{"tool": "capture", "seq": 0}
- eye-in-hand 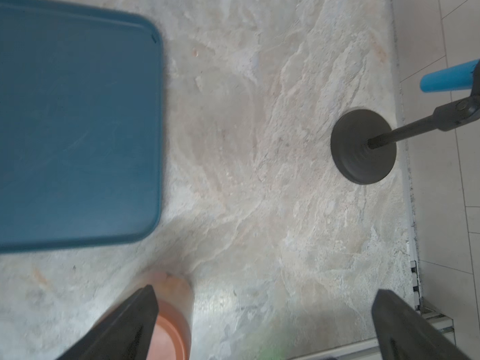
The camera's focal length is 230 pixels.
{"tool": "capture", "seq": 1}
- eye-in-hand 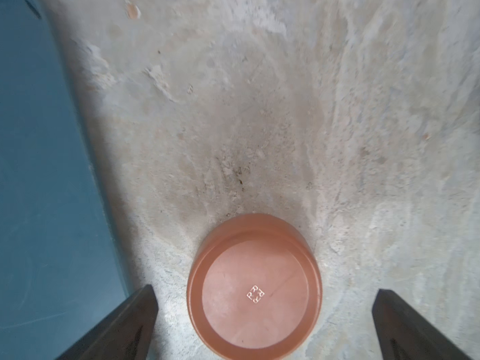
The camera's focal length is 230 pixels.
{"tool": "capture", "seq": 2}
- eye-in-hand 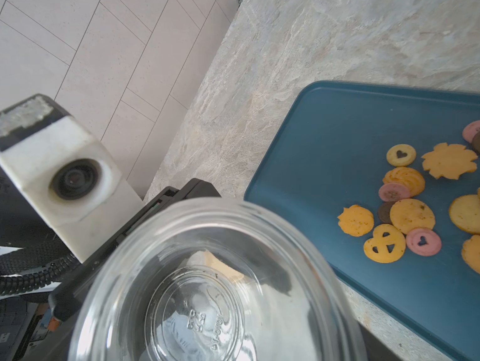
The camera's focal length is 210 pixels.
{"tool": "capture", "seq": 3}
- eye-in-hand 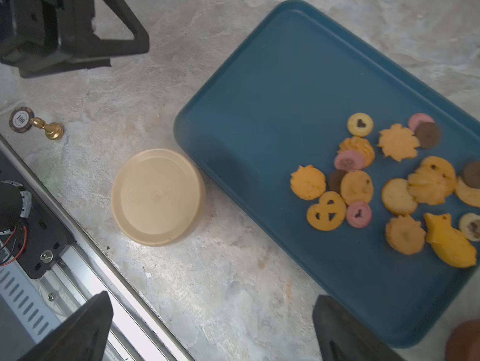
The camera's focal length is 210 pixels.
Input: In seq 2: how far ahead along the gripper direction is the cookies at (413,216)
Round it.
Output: 6 inches.
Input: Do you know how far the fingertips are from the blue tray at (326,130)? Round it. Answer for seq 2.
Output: 15 inches.
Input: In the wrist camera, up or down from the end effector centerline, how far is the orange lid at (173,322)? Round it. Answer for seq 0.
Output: Down by 4 inches.
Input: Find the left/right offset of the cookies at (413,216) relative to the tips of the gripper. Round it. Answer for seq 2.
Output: Right by 10 inches.
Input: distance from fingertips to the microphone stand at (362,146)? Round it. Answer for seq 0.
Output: 13 inches.
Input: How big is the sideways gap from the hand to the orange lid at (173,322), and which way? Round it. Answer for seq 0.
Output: Left by 3 inches.
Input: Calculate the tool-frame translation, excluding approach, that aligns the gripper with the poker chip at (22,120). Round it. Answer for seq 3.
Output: Left by 12 inches, up by 1 inch.
